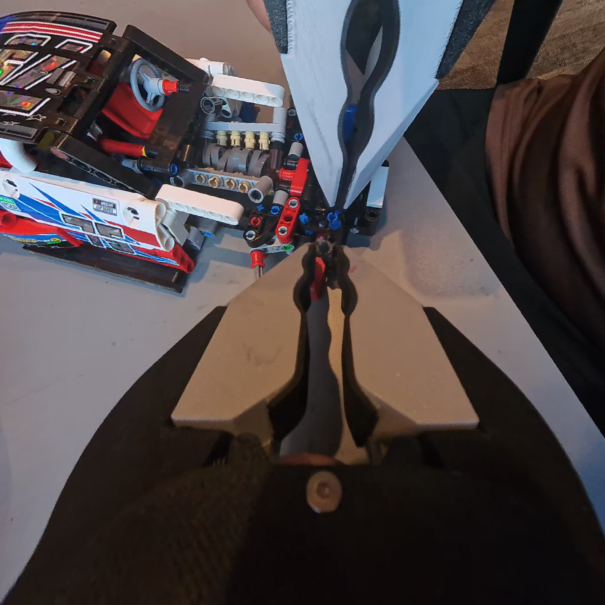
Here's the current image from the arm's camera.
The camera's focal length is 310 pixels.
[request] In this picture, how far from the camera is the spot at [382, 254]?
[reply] From the viewpoint of this photo, the spot at [382, 254] is 16.8 centimeters away.
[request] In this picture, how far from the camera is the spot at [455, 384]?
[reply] From the viewpoint of this photo, the spot at [455, 384] is 7.1 centimeters away.
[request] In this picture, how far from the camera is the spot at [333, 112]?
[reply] From the viewpoint of this photo, the spot at [333, 112] is 11.3 centimeters away.
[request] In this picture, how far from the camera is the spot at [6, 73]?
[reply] From the viewpoint of this photo, the spot at [6, 73] is 13.7 centimeters away.
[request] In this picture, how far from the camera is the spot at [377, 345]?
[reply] From the viewpoint of this photo, the spot at [377, 345] is 8.2 centimeters away.
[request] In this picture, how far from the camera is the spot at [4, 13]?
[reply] From the viewpoint of this photo, the spot at [4, 13] is 27.2 centimeters away.
